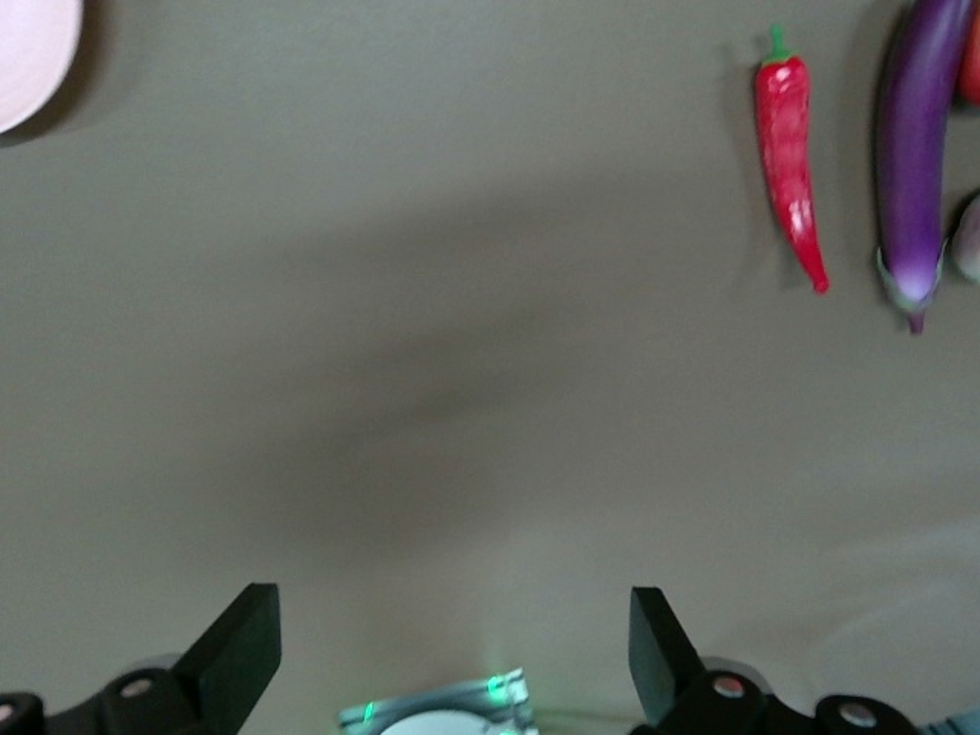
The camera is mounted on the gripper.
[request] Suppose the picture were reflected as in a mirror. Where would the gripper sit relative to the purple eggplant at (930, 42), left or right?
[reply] right
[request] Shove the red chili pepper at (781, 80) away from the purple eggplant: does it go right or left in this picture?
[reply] left
